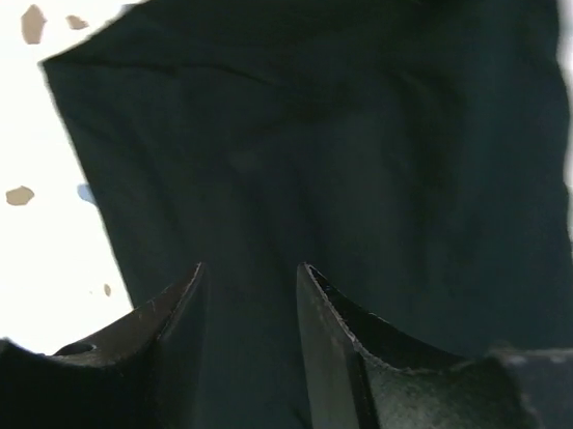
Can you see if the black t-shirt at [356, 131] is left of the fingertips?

No

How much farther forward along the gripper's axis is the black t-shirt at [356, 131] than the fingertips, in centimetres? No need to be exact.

I'd say 8 centimetres.

